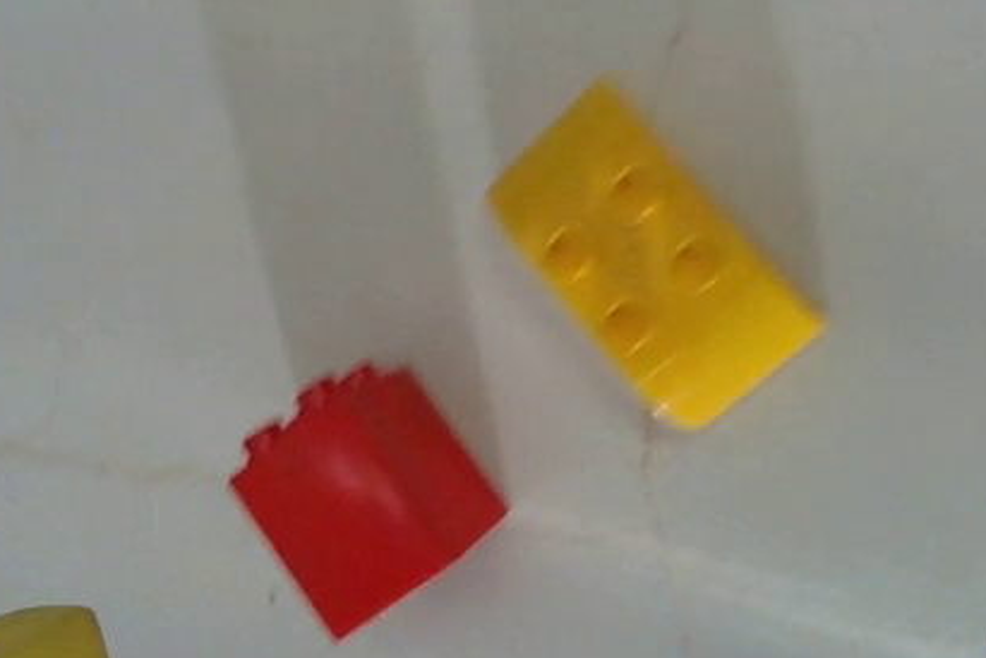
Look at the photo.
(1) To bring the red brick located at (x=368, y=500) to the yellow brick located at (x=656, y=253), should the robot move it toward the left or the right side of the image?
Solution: right
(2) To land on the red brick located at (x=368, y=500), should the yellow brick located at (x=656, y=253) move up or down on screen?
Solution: down
